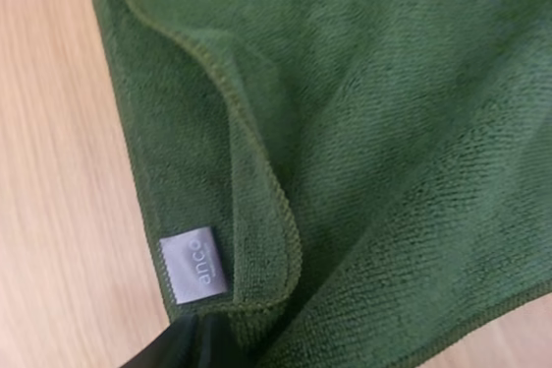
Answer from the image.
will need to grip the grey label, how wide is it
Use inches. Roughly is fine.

1

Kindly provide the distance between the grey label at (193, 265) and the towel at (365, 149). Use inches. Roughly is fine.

4

